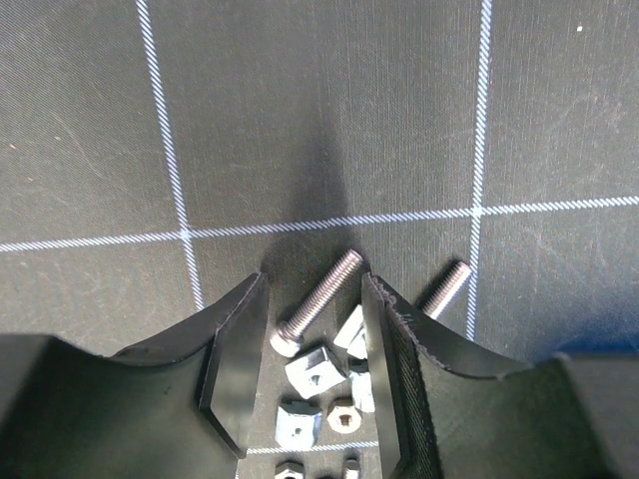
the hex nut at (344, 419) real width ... 1.4 cm
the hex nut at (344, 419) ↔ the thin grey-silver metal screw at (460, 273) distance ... 8.2 cm
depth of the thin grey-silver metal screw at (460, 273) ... 14.9 cm
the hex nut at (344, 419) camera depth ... 17.2 cm
